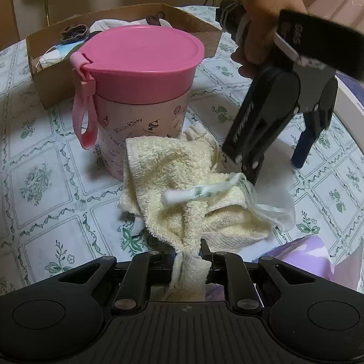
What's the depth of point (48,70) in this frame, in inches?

I'd estimate 7.9 in.

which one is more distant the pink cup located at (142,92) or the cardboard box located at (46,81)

I think the cardboard box.

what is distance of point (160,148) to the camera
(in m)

0.139 m.

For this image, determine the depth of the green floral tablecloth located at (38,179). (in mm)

188 mm or so.

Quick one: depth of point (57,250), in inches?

It's about 6.2 in away.

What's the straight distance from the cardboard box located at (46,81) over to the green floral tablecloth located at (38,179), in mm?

137 mm

